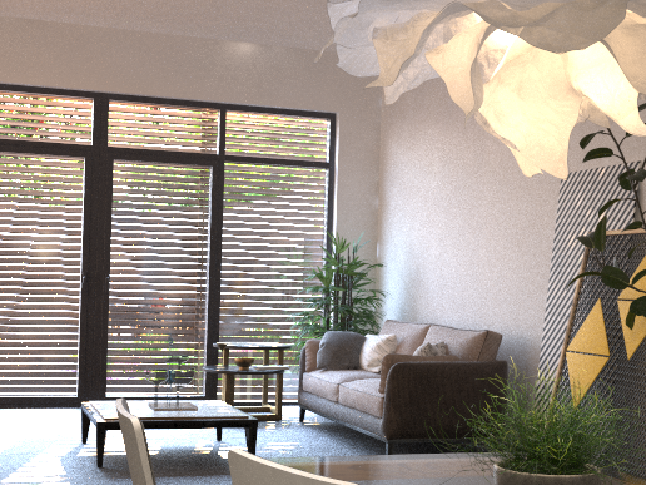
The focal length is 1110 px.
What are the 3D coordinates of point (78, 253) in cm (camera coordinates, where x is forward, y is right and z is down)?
(1043, -226, 11)

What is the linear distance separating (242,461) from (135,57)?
29.4 ft

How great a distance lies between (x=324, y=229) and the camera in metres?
11.1

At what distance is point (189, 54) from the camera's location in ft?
34.8

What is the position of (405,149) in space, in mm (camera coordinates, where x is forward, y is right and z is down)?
(10490, 778, -874)

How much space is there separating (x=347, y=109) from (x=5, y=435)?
15.2 feet

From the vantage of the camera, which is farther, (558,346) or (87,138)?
(87,138)

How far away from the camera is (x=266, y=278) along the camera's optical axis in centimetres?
1095

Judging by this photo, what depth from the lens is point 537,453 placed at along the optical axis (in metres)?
2.34

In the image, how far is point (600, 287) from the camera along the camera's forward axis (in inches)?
267

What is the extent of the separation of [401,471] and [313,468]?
236 millimetres

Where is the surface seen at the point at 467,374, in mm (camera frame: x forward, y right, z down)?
(7703, 1015, 922)

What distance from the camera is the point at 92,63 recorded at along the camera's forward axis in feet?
33.9

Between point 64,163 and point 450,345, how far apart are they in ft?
14.0

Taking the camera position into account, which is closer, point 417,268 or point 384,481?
point 384,481

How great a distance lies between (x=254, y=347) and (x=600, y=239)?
4649 mm

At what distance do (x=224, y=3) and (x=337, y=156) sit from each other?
8.14 ft

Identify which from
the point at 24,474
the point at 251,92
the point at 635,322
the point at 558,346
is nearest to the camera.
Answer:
the point at 635,322

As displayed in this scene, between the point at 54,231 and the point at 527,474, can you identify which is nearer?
the point at 527,474

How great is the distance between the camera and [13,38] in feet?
33.3

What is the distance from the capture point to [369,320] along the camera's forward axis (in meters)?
11.1

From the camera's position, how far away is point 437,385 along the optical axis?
301 inches

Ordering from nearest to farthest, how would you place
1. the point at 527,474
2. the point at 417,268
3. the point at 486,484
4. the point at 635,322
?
the point at 527,474, the point at 486,484, the point at 635,322, the point at 417,268
